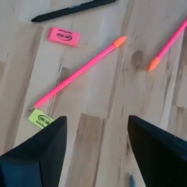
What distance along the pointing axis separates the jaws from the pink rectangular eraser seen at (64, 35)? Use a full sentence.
Along the tool axis, the pink rectangular eraser seen at (64, 35) sits beyond the tool tip by 179 mm.
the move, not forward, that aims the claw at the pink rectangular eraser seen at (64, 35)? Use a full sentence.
The horizontal and vertical correction to target the pink rectangular eraser seen at (64, 35) is 41 mm to the left and 49 mm up.
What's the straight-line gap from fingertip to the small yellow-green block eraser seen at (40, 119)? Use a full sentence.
The gap between the jaw tips and the small yellow-green block eraser seen at (40, 119) is about 161 mm.
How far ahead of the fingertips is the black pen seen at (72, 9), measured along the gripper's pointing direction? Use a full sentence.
In the pointing direction, the distance still to close between the jaws and the black pen seen at (72, 9) is 199 mm.
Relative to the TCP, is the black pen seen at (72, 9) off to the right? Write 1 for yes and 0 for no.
0
